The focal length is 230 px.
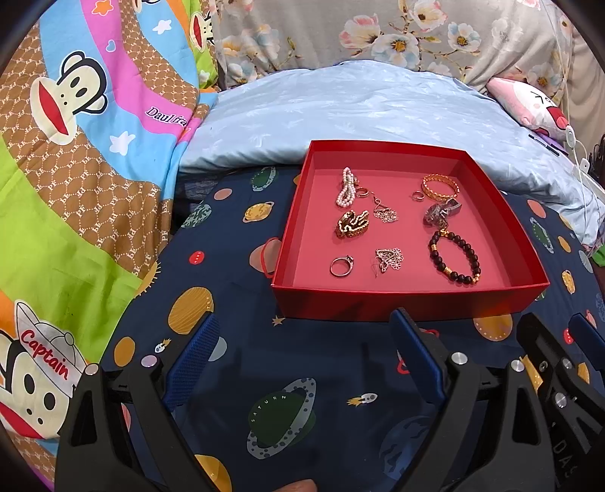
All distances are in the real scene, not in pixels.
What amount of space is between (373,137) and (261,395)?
0.367 metres

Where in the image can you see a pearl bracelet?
(346, 188)

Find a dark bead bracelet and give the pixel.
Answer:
[454,257]

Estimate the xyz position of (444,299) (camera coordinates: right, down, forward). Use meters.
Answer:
(0.098, 0.037, 0.136)

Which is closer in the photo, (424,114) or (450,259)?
(450,259)

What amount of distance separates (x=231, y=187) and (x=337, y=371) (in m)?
0.296

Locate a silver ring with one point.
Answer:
(341, 266)

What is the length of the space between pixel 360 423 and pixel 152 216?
0.351 metres

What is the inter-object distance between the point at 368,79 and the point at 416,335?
0.925 metres

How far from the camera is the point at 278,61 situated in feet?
2.652

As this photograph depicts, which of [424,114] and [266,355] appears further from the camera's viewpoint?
[424,114]

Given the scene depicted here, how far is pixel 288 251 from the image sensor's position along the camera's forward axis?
190 mm

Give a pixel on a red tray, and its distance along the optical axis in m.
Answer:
[408,303], 0.144 m

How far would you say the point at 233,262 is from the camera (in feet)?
0.769

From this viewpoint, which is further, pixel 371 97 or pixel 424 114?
pixel 371 97

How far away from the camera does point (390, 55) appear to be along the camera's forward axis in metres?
0.707

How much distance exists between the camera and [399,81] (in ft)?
2.205

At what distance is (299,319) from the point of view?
0.184m

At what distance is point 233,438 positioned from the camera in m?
0.121

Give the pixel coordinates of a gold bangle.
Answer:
(439, 187)

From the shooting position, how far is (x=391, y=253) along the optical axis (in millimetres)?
218

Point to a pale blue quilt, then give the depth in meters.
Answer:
(359,110), 0.423 meters

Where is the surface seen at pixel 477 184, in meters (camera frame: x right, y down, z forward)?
(0.236, -0.083, 0.243)
